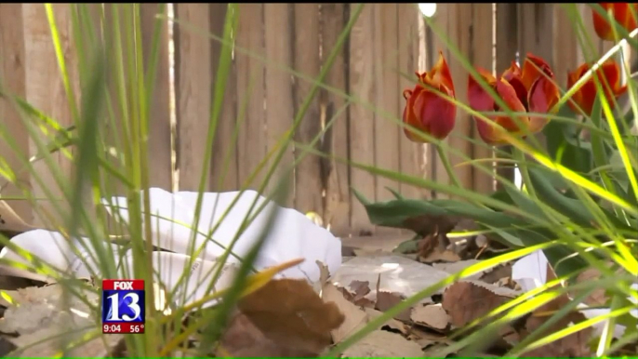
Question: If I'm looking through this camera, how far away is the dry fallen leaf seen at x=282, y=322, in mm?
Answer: 769 mm

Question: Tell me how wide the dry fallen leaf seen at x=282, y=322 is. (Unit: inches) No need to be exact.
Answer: 2 in

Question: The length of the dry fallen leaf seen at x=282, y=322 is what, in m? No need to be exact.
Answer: 0.09 m

